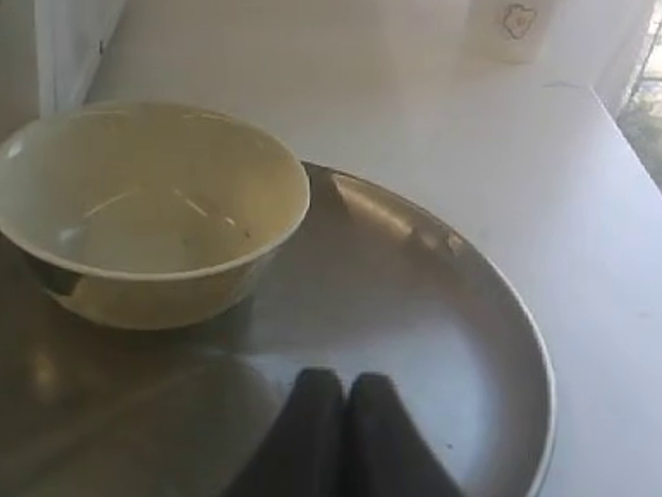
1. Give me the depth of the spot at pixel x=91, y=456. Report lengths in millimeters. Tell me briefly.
313 millimeters from the camera.
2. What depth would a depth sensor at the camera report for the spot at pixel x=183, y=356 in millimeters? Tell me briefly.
About 358 millimeters from the camera.
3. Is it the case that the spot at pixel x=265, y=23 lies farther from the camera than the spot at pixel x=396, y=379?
yes
